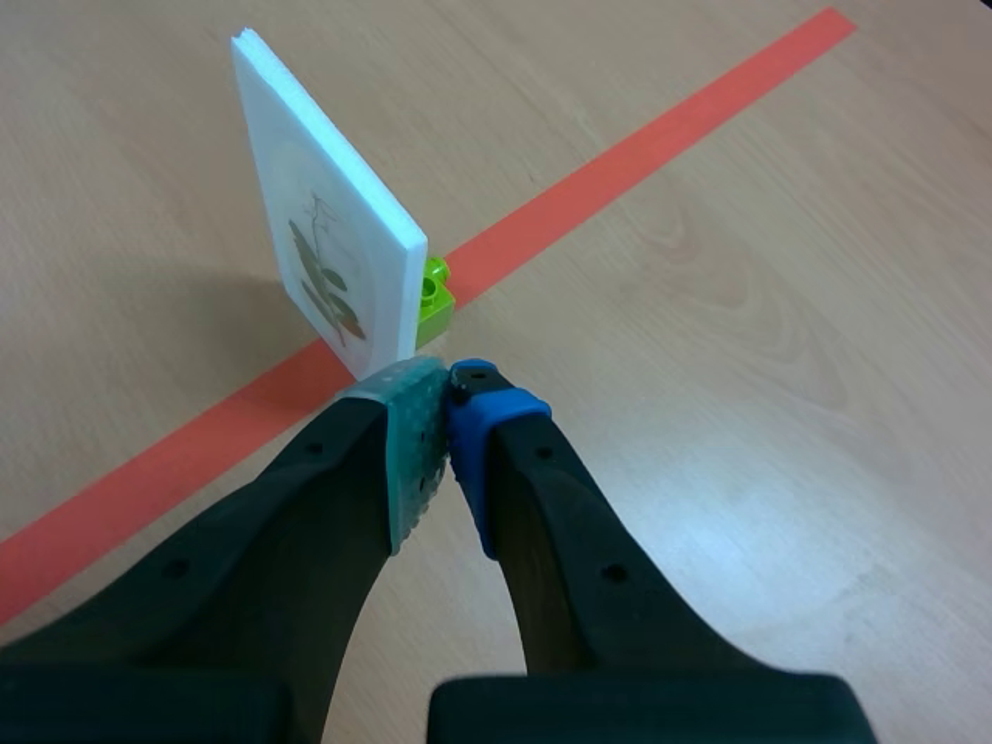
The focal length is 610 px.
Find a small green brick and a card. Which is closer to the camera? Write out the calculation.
Small green brick: pixel (437, 296), depth ≈ 19.4 cm
Card: pixel (324, 233), depth ≈ 14.2 cm
Compare the depths: 14.2 < 19.4
Closer: card
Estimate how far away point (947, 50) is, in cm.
32.3
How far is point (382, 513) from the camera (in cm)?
10.6
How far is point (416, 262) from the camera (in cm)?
12.0
